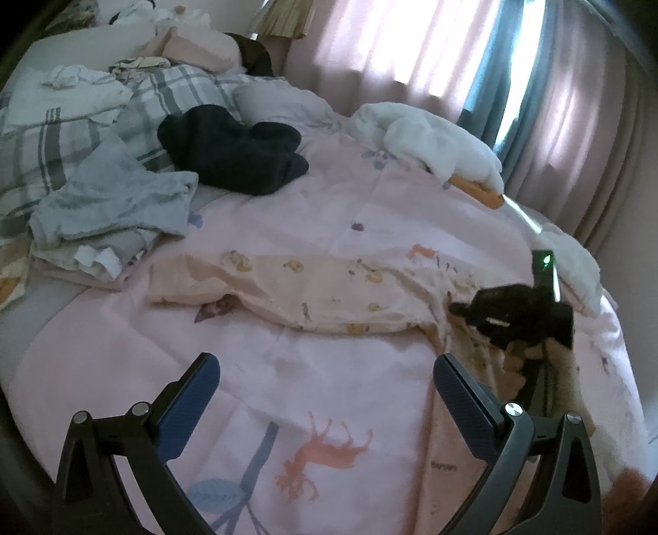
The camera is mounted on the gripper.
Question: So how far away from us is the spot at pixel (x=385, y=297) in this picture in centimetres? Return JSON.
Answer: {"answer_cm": 30.3}

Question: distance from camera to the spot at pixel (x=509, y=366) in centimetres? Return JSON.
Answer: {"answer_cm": 17.7}

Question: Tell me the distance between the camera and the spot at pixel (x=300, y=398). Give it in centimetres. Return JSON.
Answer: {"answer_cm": 18.4}

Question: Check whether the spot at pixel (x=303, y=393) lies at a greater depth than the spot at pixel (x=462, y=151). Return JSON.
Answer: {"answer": false}

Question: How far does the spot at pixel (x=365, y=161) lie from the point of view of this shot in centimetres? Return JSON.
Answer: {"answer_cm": 59.4}

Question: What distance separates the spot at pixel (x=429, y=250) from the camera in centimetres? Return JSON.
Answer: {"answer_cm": 41.6}

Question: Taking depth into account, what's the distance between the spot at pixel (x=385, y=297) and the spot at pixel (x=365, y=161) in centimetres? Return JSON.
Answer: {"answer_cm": 44.0}

